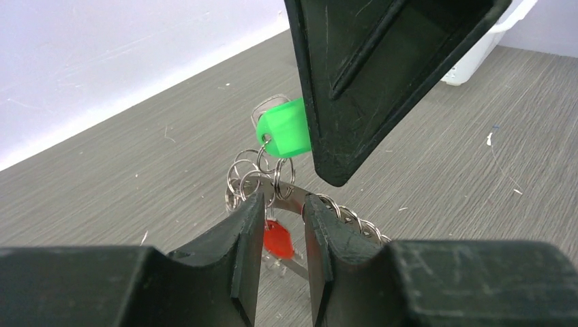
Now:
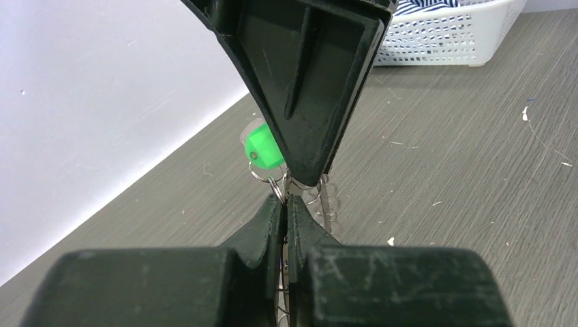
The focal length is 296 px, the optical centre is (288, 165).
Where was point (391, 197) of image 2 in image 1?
[361, 196]
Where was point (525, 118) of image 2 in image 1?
[488, 143]
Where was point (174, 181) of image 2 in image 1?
[129, 139]
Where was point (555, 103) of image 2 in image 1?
[515, 134]
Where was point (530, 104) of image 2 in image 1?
[495, 131]
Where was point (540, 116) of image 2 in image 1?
[501, 144]
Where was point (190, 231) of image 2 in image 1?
[143, 198]
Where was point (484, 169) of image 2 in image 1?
[449, 183]
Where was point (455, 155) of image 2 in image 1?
[425, 166]
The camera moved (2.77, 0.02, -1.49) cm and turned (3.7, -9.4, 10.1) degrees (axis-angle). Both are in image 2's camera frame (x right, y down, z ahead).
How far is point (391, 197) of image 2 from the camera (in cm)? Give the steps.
Match in image 1: (361, 196)
Lens distortion: small
Without the rotation = (361, 196) rotated by (-3.7, 9.4, -10.1) degrees = (422, 199)
Shift in x = 422 − 391 = 31 px
Pixels from centre = 422 − 288 = 134 px
Depth = (focal length × move right − pixels from centre × move ahead) / shift = (296 × 2.77 − 134 × (-1.49)) / 31 = (819.92 − (-199.66)) / 31 = 1019.58 / 31 = 32.9 cm
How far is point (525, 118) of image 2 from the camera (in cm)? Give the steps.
Match in image 1: (488, 143)
Lens distortion: small
Without the rotation = (488, 143) rotated by (-3.7, 9.4, -10.1) degrees = (560, 116)
Shift in x = 560 − 525 = 35 px
Pixels from centre = 560 − 288 = 272 px
Depth = (focal length × move right − pixels from centre × move ahead) / shift = (296 × 2.77 − 272 × (-1.49)) / 35 = (819.92 − (-405.28)) / 35 = 1225.2 / 35 = 35.0 cm
